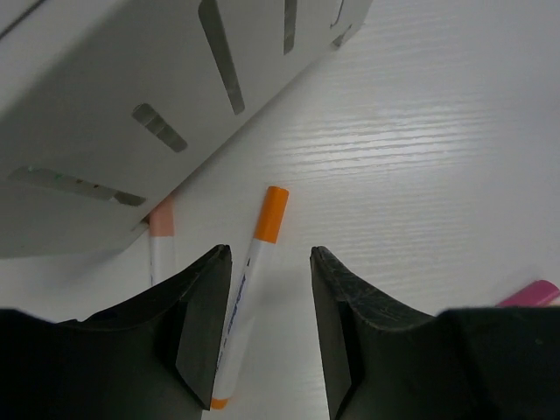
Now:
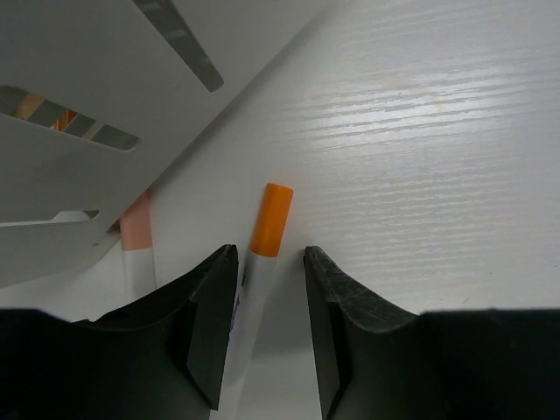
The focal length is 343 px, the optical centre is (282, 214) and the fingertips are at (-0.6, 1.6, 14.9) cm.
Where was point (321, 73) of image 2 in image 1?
[311, 106]
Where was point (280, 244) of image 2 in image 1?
[278, 233]
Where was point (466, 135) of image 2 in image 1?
[418, 155]
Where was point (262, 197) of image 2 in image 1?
[264, 196]
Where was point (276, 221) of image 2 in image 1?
[275, 215]
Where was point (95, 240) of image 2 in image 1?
[133, 226]
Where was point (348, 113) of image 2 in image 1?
[331, 135]
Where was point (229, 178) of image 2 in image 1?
[239, 181]
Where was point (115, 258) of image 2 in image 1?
[143, 243]
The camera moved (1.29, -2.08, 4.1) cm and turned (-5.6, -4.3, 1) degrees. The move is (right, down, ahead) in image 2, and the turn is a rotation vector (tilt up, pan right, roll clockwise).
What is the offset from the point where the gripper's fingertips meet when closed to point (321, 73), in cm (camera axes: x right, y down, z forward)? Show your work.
Same point in image 1: (311, 106)
Lens distortion: small
Corrected for the turn = (311, 106) rotated by (5.6, 4.3, -1) degrees = (336, 66)
Parallax in x = 336 - 321 = 15 px
Pixels from centre = 336 - 282 = 54 px
Depth = (focal length · move right - pixels from centre · move ahead) / parallax = (343 · 1.29 - 54 · 4.1) / 15 = (442.47 - 221.4) / 15 = 221.07 / 15 = 14.7 cm
Right of the camera = (x - centre x) · depth / focal length = (321 - 282) · 14.7 / 343 = 1.7 cm
Down from the camera = (y - centre y) · depth / focal length = (73 - 214) · 14.7 / 343 = -6.0 cm
From the fingertips = (right, down, depth) - fingertips = (1.7, -6.0, 14.7) - (-0.6, 1.6, 14.9) = (2.3, -7.6, -0.2) cm
Would the fingertips close on that exact spot? no
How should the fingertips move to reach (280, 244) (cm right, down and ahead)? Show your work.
Same point in image 1: (278, 233)
Lens distortion: small
Corrected for the turn = (278, 233) rotated by (5.6, 4.3, -1) degrees = (304, 199)
Parallax in y = 199 - 244 = -45 px
Pixels from centre = 199 - 214 = -15 px
Depth = (focal length · move down - pixels from centre · move ahead) / parallax = (343 · (-2.08) - (-15) · 4.1) / (-45) = (-713.44 - (-61.5)) / (-45) = -651.94 / (-45) = 14.5 cm
Right of the camera = (x - centre x) · depth / focal length = (280 - 282) · 14.5 / 343 = -0.1 cm
Down from the camera = (y - centre y) · depth / focal length = (244 - 214) · 14.5 / 343 = 1.3 cm
From the fingertips = (right, down, depth) - fingertips = (-0.1, 1.3, 14.5) - (-0.6, 1.6, 14.9) = (0.5, -0.3, -0.4) cm
Would the fingertips close on that exact spot? yes
